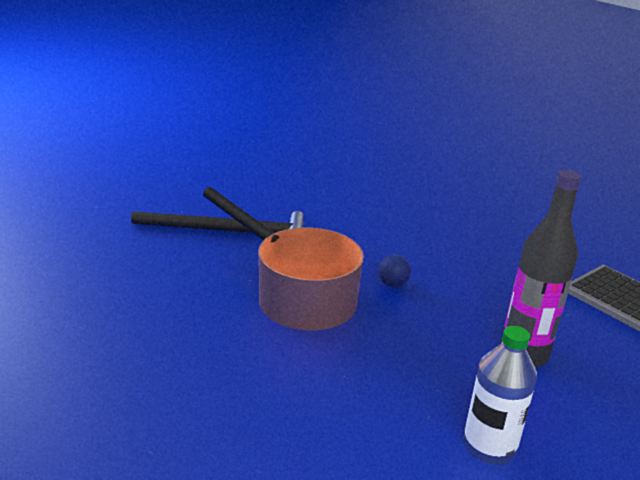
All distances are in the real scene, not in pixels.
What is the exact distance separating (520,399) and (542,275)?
0.22m

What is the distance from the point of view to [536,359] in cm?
104.4

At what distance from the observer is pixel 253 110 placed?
6.588 ft

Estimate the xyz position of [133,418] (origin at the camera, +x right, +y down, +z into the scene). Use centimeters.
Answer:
(-24.4, 23.3, 90.8)

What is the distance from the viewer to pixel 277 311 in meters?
1.10

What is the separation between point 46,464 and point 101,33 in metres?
2.21

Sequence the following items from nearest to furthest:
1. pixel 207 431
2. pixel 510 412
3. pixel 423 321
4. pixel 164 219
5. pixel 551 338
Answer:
1. pixel 510 412
2. pixel 207 431
3. pixel 551 338
4. pixel 423 321
5. pixel 164 219

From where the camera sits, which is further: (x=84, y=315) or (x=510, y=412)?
(x=84, y=315)

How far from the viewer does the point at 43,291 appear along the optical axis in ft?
3.77

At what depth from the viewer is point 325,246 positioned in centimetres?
120.7

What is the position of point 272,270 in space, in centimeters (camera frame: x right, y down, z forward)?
(-7.3, 4.7, 107.0)

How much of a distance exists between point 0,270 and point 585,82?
2.08 metres

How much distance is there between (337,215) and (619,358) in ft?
2.02

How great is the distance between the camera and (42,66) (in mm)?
2263

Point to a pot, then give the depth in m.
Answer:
[302, 262], 1.226 m

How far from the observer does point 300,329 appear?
1.10m

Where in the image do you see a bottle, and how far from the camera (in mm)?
[501,399], 826 mm

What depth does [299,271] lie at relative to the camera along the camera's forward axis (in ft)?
4.05

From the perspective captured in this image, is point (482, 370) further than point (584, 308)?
No
